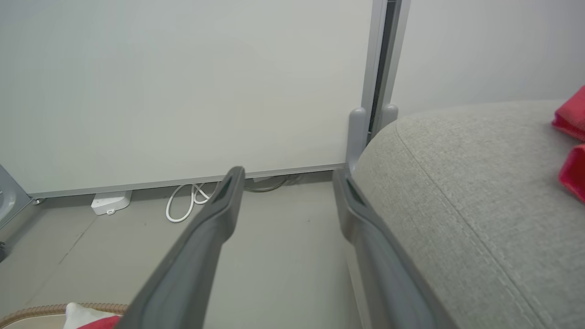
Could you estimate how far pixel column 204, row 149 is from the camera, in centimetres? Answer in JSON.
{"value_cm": 56.0}
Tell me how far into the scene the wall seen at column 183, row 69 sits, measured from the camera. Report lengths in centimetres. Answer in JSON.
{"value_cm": 44.8}
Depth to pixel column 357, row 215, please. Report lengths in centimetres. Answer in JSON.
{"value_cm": 7.7}
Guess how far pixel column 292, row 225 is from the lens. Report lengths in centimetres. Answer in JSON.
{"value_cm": 56.5}
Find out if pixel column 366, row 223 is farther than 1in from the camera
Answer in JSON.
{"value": true}
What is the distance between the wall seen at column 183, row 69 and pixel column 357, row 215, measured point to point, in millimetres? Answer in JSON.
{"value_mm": 489}
